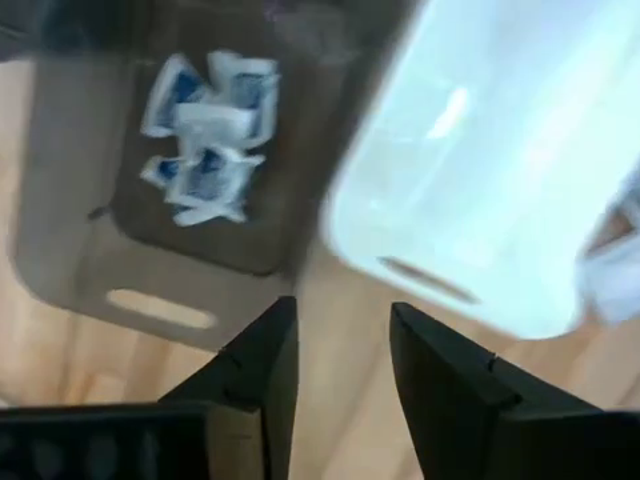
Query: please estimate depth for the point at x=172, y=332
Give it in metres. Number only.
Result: 0.304
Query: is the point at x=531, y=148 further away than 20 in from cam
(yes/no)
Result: no
